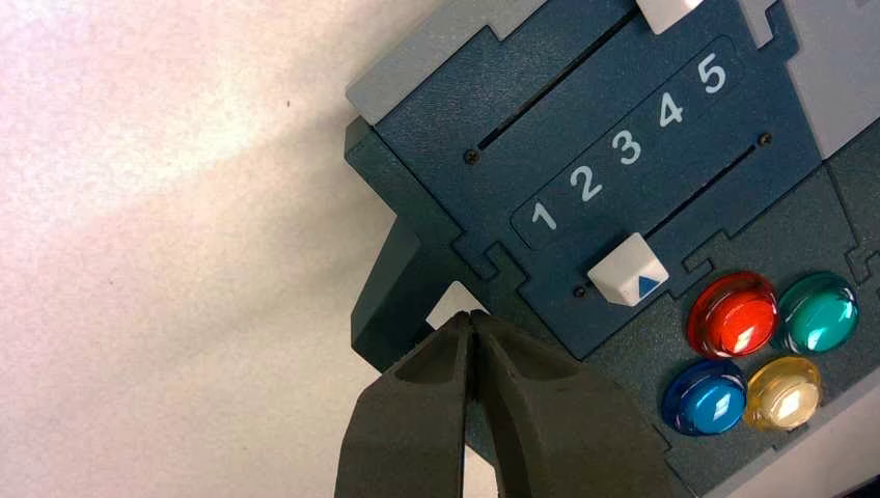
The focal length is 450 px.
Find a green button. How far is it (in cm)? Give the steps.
Pixel: (817, 305)
Opposite edges: (814, 351), (822, 273)
Span in the image = sqrt((822 - 814)**2 + (351 - 273)**2) = 78 px
Actual span ~ 2.8 cm
Distance from the camera = focal length * actual span / span in the image = 450 * 2.8 / 78 = 16.2 cm
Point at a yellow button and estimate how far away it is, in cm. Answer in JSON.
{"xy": [784, 394], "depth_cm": 16.2}
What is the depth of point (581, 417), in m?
0.075
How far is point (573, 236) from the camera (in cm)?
13.4
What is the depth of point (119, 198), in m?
0.180
